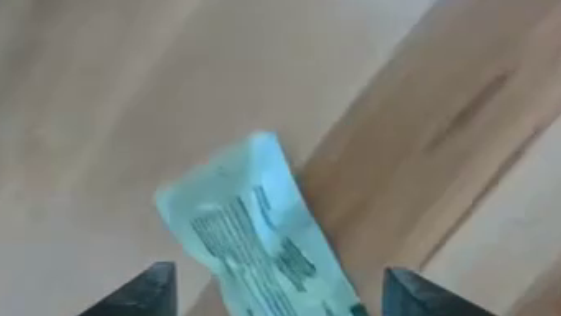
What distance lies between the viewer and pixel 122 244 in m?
0.134

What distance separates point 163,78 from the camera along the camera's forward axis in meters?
0.128

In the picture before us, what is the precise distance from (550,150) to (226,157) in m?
0.082

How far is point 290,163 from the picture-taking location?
0.442 feet

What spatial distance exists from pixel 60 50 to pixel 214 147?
43 mm

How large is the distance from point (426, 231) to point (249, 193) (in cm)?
4.8

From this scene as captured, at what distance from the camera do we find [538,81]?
13.8 cm

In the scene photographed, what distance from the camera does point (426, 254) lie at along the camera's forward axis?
0.143 m

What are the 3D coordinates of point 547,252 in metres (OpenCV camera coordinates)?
(0.071, 0.026, 0.146)

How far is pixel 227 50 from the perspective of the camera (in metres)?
0.128

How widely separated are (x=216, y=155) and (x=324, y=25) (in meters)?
0.040

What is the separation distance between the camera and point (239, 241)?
0.136 m

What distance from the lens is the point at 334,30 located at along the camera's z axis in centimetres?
13.0

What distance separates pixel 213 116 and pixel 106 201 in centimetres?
3.5

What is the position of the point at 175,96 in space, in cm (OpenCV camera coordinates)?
(-2.6, -1.5, 12.9)

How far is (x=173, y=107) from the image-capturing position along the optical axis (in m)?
0.129

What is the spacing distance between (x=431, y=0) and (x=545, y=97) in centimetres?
3.8

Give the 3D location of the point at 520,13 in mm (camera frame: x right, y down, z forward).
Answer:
(57, -34, 134)
